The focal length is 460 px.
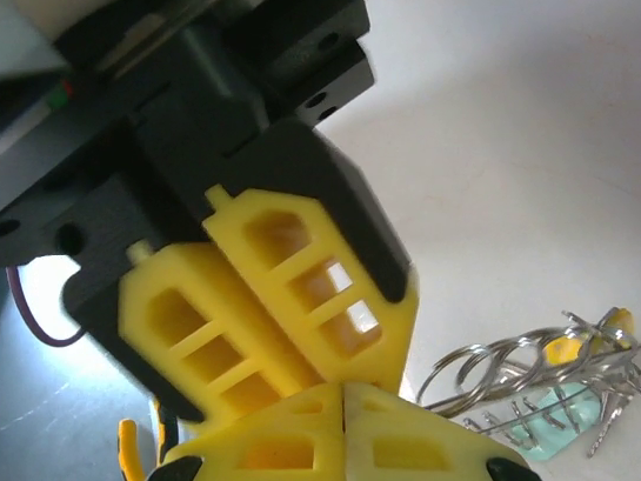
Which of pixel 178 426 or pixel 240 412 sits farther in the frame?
pixel 178 426

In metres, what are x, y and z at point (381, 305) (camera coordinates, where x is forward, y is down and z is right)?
(0.089, 0.012, 0.012)

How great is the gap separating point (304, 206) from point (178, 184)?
0.02 metres

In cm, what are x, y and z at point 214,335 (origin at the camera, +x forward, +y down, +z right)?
(9.1, 1.9, -2.1)

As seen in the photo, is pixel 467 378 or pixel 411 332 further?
pixel 467 378

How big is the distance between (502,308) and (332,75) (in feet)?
0.63

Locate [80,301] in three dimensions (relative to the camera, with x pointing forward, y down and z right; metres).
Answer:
(0.090, 0.012, -0.046)

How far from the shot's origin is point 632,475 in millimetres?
202

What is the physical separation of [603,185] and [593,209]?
0.01 metres

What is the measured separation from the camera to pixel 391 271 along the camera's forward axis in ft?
0.28

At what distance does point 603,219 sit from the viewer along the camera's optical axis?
0.24 meters

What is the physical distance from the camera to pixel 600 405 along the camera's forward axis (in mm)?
217

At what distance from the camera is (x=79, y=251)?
0.303 feet

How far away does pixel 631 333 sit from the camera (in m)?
0.22

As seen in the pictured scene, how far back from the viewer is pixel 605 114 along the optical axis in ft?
0.84

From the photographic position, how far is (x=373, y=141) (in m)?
0.35

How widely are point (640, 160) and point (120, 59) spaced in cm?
25.9

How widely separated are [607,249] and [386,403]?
21.0cm

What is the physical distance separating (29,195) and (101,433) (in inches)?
16.02

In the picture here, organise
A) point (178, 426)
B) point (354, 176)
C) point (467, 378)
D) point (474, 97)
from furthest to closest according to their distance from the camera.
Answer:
point (178, 426), point (474, 97), point (467, 378), point (354, 176)

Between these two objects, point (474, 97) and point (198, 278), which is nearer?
point (198, 278)

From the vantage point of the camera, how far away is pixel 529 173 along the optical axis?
0.892 ft

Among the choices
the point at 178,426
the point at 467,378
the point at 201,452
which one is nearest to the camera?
the point at 201,452
